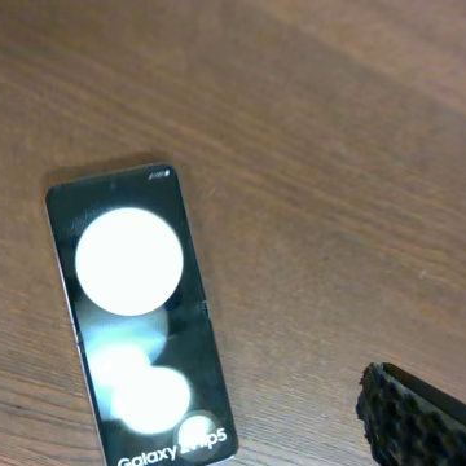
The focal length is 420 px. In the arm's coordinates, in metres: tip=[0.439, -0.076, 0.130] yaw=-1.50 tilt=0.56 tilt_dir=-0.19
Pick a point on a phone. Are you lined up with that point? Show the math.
Phone: pixel (128, 269)
Spot straight below the gripper: (132, 316)
Offset right in the picture ≈ -0.002 m
Offset up in the picture ≈ 0.024 m
Picture right, in the arm's axes = (cos(yaw), sin(yaw)) = (cos(-1.50), sin(-1.50)) = (0.071, -0.997)
Picture up, in the arm's axes = (-sin(yaw), cos(yaw)) = (0.997, 0.071)
Move = offset right × picture right + offset up × picture up = -0.002 × (0.071, -0.997) + 0.024 × (0.997, 0.071) = (0.024, 0.004) m
Target = tip + move = (0.439, -0.076) + (0.024, 0.004) = (0.463, -0.072) m
Distance to move = √(0.024² + 0.004²) = 0.024 m
Lined up (within 0.02 m)? 0.024 ≥ 0.02, so no
